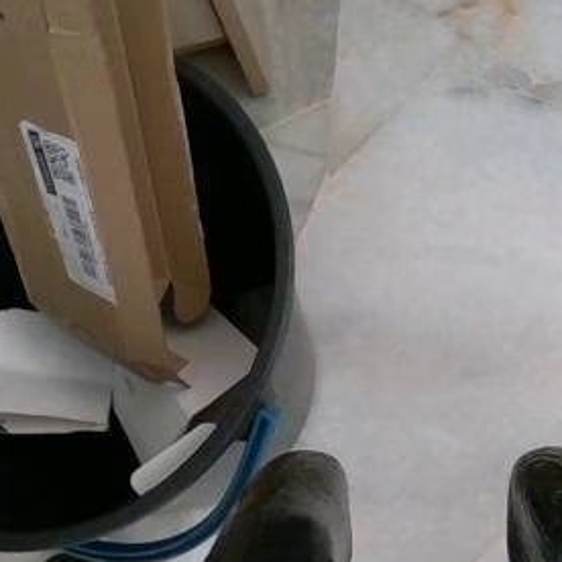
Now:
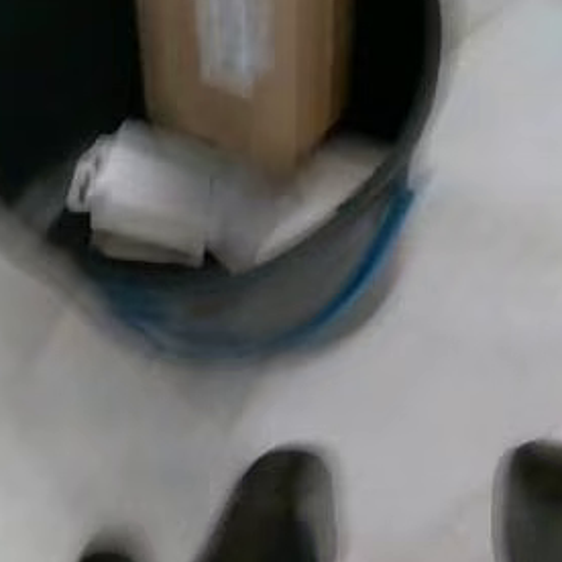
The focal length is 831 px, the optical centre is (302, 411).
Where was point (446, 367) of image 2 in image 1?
[371, 494]
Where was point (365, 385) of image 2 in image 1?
hidden
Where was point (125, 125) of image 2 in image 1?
[12, 301]
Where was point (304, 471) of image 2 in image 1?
on the gripper
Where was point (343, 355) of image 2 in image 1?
hidden
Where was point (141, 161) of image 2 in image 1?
[29, 344]
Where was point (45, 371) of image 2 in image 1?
out of view
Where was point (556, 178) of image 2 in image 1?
[464, 289]
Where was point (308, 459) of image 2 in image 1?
on the gripper
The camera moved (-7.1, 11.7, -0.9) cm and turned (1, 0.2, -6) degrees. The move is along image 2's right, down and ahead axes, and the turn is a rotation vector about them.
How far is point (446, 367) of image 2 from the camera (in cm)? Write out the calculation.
Match in image 1: (371, 494)
Lens distortion: small
Without the rotation = (371, 494) rotated by (-1, -0.2, 6) degrees = (358, 515)
Shift in y = 515 − 367 = 148 px
Pixels from centre = 515 − 411 = 104 px
Depth = (focal length × move down − pixels from centre × move ahead) ÷ shift = (831 × 11.7 − 104 × (-0.9)) ÷ 148 = (9722.7 − (-93.6)) ÷ 148 = 9816.3 ÷ 148 = 66.3 cm
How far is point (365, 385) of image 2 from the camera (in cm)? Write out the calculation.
Match in image 1: hidden, so can't triangulate
Estimated depth ≈ 66.9 cm
